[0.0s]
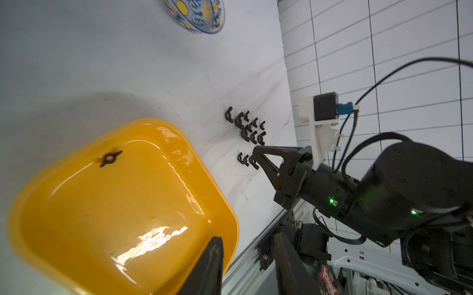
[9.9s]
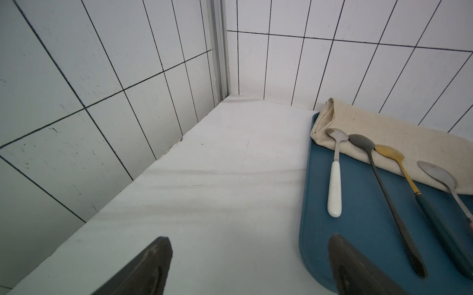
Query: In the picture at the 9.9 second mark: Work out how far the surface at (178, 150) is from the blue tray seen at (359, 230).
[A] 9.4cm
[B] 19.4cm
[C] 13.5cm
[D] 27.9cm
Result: D
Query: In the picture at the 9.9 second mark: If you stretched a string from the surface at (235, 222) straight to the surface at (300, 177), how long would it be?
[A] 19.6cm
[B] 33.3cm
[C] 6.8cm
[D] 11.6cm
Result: D
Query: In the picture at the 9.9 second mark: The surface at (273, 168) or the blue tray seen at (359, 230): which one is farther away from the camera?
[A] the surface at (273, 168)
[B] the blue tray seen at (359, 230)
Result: A
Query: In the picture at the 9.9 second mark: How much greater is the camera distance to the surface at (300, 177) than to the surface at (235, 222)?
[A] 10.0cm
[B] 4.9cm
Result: B
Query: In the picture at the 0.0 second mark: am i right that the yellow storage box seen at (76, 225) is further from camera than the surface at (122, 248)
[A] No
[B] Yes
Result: A
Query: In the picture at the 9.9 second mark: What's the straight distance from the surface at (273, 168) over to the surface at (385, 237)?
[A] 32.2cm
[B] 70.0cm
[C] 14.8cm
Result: C
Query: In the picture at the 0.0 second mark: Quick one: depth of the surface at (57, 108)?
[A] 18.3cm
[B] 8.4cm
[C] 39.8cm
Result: A
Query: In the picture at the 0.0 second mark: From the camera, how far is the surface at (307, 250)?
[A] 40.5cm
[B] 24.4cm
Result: A
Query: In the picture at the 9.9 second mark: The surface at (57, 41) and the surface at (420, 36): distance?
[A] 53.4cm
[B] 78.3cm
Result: A
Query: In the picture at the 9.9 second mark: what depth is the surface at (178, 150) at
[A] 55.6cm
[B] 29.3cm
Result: B
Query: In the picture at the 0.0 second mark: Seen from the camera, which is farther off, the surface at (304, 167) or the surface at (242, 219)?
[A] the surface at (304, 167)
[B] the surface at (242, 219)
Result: B
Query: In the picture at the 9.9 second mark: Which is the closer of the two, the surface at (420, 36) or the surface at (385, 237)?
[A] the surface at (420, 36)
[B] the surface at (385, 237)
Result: B
